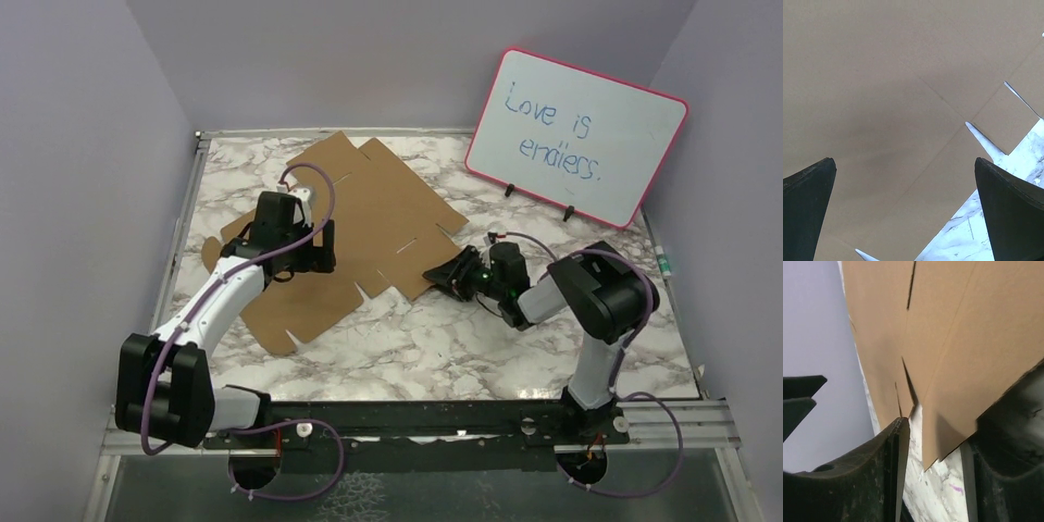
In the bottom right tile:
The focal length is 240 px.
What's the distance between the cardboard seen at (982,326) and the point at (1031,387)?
Around 1.5 inches.

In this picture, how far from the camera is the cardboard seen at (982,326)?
I'd estimate 4.4 inches.

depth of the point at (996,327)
The point at (996,327) sits about 4.0 inches away.

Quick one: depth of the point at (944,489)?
The camera is 8.7 inches from the point at (944,489).

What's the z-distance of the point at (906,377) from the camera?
Somewhere near 10.3 inches.

